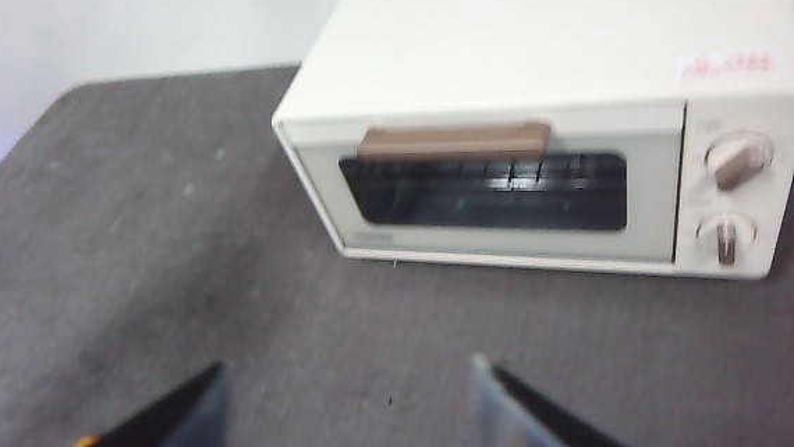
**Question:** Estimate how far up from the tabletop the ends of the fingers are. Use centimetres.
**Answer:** 36.1

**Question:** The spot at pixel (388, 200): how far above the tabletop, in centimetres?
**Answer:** 9.7

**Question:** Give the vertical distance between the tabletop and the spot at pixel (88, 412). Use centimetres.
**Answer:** 0.0

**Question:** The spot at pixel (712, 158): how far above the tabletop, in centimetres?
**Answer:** 15.4

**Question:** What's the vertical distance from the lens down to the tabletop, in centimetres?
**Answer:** 47.5

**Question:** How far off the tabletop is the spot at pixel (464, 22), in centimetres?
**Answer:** 20.4

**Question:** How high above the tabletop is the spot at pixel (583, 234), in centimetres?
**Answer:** 6.2

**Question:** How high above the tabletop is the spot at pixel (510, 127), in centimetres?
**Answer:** 18.7

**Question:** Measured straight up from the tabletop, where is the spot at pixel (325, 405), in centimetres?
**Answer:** 0.0

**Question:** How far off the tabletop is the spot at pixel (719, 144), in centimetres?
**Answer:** 16.6

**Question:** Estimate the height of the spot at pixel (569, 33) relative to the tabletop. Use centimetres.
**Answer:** 20.4

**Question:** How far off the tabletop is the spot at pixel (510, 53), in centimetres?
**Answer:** 20.4

